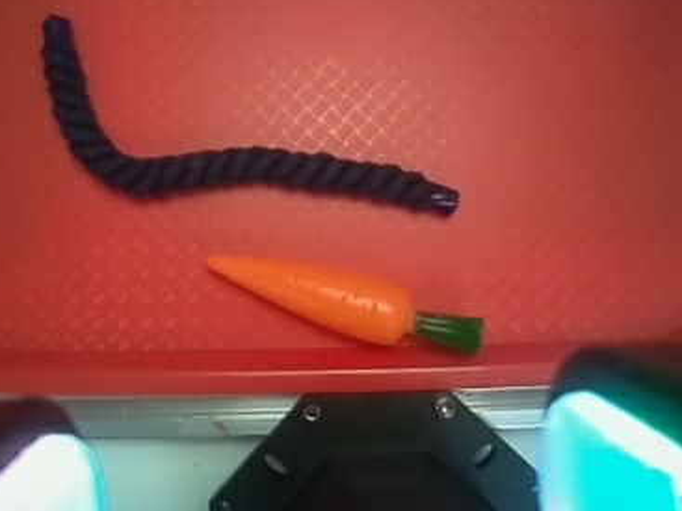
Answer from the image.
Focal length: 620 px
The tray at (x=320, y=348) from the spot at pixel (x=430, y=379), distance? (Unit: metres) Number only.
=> 0.052
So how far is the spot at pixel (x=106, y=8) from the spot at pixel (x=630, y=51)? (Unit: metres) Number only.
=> 0.264
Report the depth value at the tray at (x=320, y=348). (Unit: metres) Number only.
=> 0.288
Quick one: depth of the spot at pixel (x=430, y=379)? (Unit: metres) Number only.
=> 0.280
